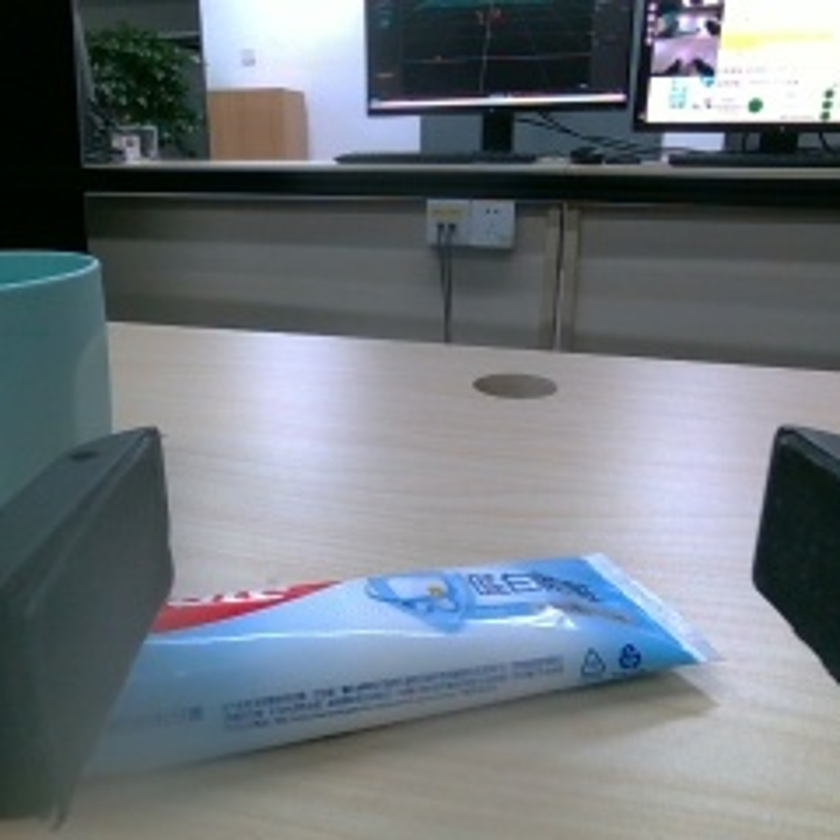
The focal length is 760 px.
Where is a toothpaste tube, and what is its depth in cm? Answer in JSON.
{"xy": [309, 659], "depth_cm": 17.6}
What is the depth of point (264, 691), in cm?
17.0
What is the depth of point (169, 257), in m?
1.640
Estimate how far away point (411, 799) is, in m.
0.168
